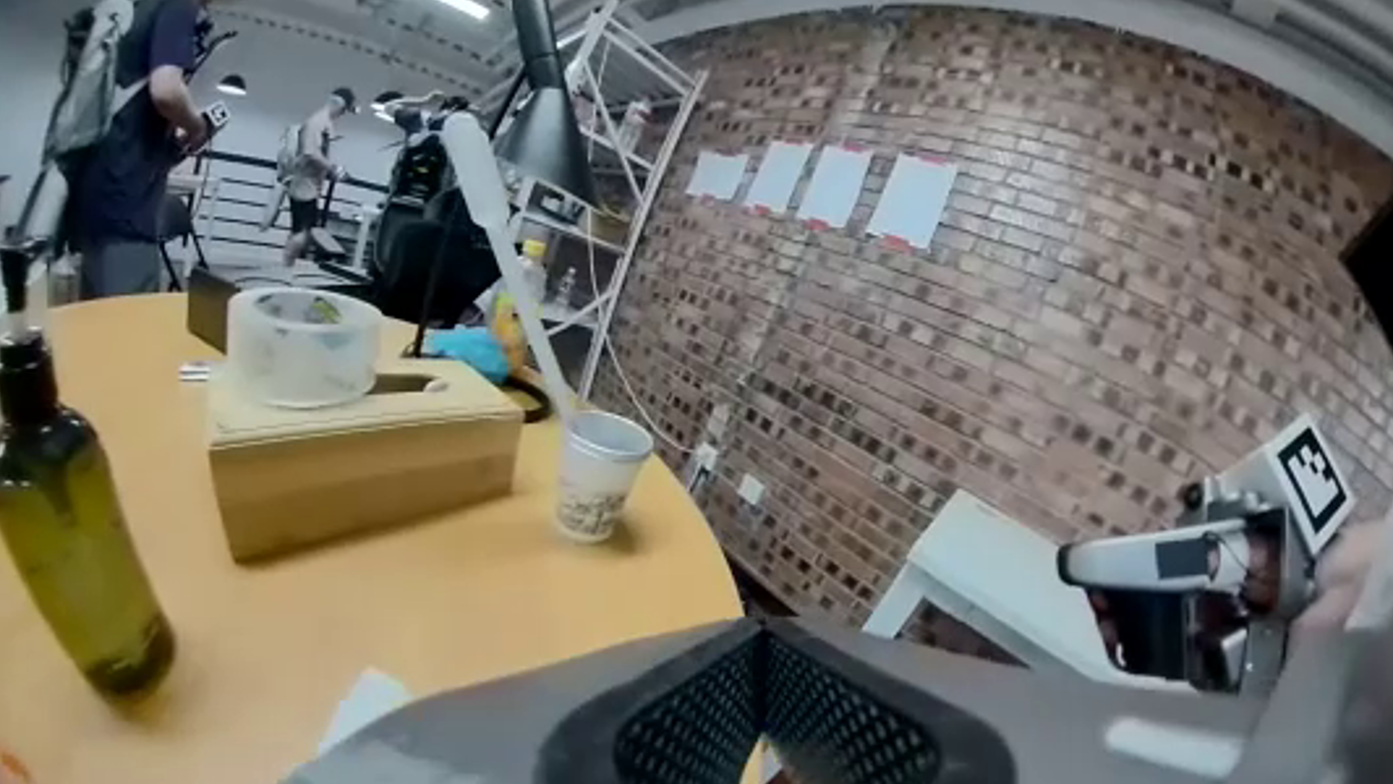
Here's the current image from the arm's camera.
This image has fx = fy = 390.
length estimate for the cup at (594, 497) (centimeters) ... 11.0
the wooden box z-depth (centimeters) ... 23.8
the cup at (594, 497) breadth (centimeters) ... 5.7
the cup at (594, 497) depth value (centimeters) ... 29.8
